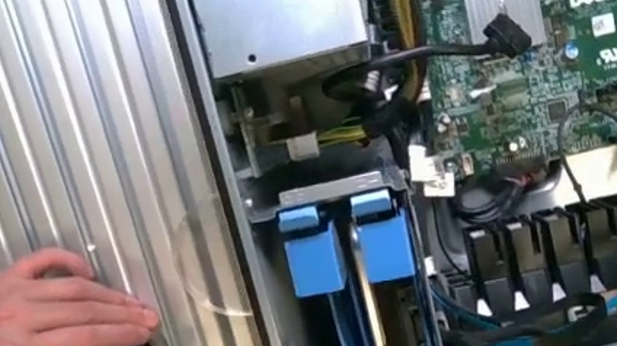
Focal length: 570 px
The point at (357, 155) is 7.6 cm above the table.
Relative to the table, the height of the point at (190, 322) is 0.0 cm.
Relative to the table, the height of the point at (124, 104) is 0.0 cm.
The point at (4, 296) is 6.6 cm above the table.
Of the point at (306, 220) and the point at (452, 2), the point at (452, 2) is lower.
